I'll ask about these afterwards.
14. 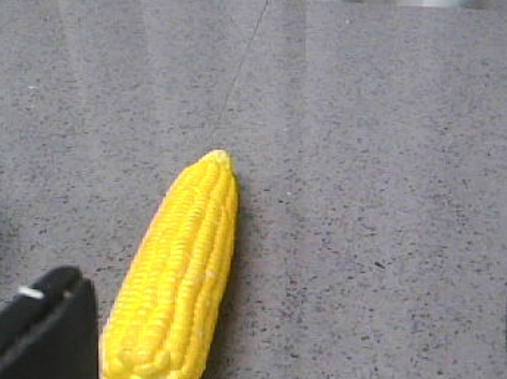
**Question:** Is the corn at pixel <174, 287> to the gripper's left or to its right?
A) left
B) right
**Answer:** A

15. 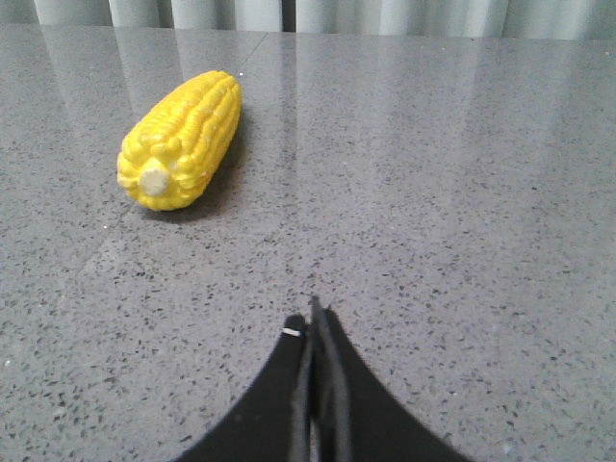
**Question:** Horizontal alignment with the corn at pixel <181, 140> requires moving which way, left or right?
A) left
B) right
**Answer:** A

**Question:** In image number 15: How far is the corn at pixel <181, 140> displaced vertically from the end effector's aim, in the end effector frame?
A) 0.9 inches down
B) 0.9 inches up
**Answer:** B

